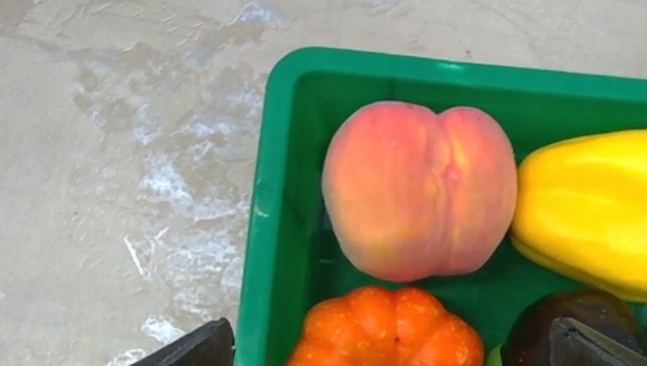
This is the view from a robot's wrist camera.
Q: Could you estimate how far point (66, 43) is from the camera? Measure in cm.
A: 31.4cm.
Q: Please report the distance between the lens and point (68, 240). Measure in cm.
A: 28.1cm.
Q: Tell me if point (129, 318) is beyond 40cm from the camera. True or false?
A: False.
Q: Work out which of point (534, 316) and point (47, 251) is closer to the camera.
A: Point (534, 316).
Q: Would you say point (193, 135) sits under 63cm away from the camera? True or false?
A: True.
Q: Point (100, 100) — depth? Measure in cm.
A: 30.3cm.
